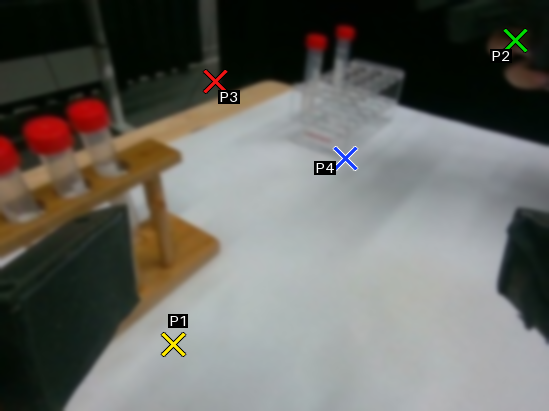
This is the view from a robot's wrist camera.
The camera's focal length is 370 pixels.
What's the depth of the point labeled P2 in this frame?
Looks like 31.0 centimetres.

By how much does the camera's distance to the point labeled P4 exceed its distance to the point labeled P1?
That's about 20.8 centimetres.

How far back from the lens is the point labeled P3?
Roughly 243.7 centimetres from the viewpoint.

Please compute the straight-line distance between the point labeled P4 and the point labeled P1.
About 29.8 centimetres.

